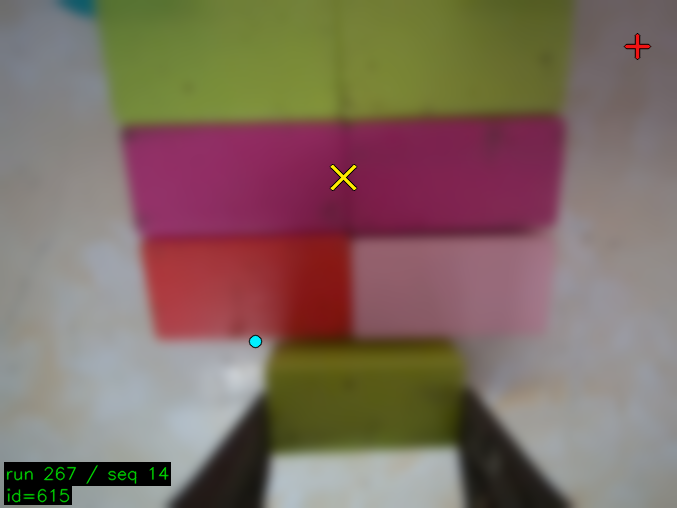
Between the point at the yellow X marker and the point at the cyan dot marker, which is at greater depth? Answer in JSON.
{"result": "point at the cyan dot marker"}
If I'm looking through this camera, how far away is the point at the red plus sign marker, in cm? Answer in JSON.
{"result_cm": 8.1}
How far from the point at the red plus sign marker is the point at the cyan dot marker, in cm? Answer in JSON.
{"result_cm": 15.4}
